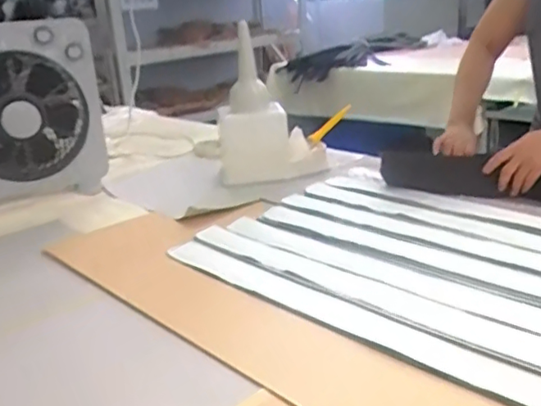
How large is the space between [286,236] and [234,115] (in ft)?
1.13

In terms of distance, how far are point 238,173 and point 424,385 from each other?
0.74 meters

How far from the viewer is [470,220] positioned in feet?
3.16

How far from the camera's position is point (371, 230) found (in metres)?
1.00

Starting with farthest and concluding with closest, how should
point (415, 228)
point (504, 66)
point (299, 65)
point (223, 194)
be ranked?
point (299, 65)
point (504, 66)
point (223, 194)
point (415, 228)

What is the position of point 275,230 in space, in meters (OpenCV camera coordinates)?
(0.009, 0.048, 1.030)

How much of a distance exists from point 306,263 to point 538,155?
44.7 cm

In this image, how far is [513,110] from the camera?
2.06 metres

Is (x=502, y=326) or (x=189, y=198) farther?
(x=189, y=198)

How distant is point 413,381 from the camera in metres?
0.66

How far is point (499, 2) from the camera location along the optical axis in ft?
3.72

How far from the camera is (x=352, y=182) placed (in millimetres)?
1219

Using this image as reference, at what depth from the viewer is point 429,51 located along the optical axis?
2.60 metres

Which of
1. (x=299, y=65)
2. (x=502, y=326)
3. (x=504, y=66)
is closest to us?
(x=502, y=326)

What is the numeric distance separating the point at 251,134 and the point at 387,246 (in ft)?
1.49

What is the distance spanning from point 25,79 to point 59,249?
334 millimetres

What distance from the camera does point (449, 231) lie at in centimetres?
94.4

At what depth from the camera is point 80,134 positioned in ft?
3.85

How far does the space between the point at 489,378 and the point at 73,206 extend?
891 mm

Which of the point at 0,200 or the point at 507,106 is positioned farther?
the point at 507,106

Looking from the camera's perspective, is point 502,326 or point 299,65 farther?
point 299,65

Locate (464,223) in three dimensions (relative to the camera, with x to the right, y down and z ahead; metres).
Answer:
(0.314, 0.033, 0.961)

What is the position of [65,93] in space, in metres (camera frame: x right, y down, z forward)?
(-0.412, -0.221, 1.193)
